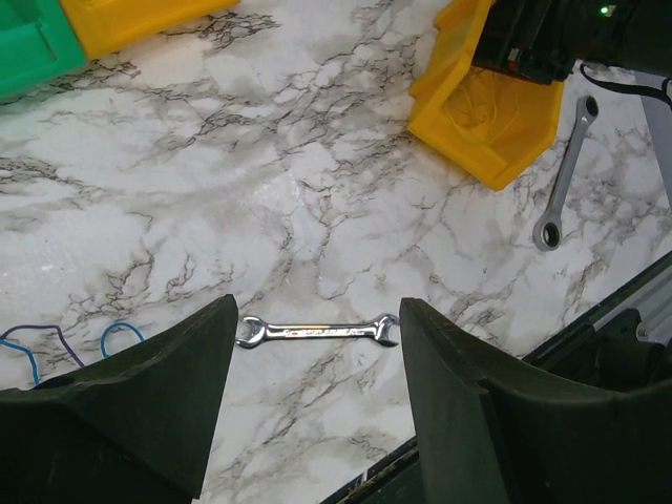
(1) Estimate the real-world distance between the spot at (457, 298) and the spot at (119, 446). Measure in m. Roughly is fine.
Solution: ~0.37 m
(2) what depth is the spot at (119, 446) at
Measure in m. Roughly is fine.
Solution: ~0.07 m
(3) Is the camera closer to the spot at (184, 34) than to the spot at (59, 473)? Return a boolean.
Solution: false
